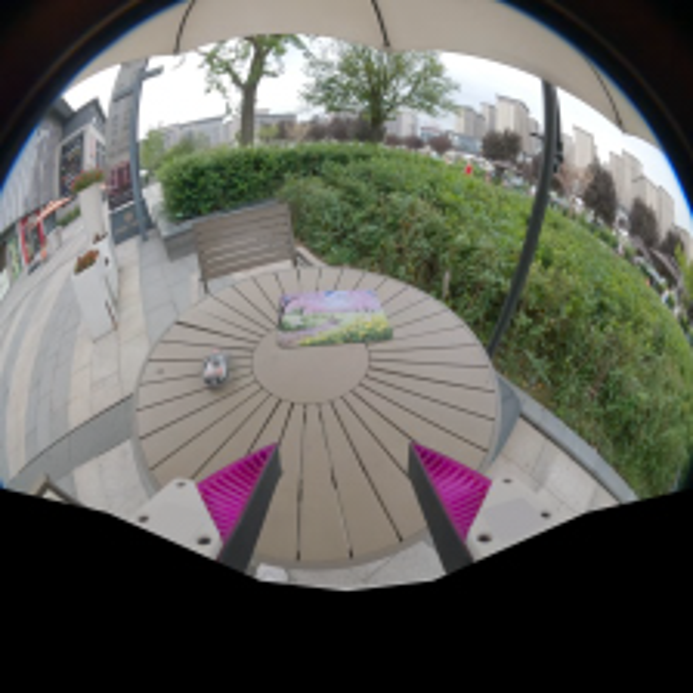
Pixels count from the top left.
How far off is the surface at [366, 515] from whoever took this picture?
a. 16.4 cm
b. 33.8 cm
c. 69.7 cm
b. 33.8 cm

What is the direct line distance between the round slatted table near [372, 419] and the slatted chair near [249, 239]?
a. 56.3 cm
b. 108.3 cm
b. 108.3 cm

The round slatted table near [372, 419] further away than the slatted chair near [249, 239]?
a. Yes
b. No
b. No

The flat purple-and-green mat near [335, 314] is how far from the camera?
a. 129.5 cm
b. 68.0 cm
b. 68.0 cm

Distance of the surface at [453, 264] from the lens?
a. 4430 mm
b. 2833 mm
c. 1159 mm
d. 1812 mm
d. 1812 mm

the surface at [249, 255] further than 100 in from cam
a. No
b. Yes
a. No

